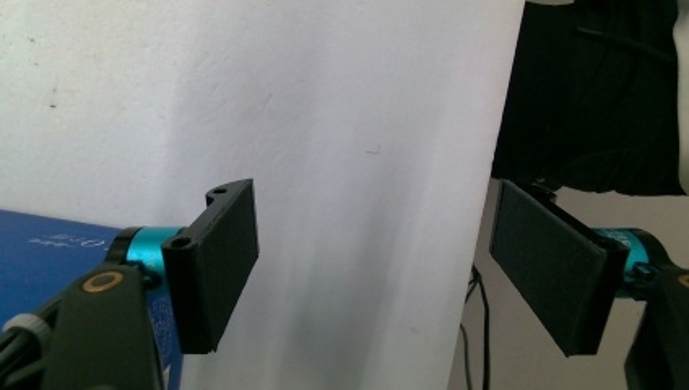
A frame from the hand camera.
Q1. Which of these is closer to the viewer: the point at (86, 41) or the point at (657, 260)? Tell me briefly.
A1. The point at (657, 260) is in front.

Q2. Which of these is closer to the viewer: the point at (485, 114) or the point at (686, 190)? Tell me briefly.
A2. The point at (485, 114) is in front.

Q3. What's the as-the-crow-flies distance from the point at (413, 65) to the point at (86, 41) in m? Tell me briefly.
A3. The distance is about 0.158 metres.

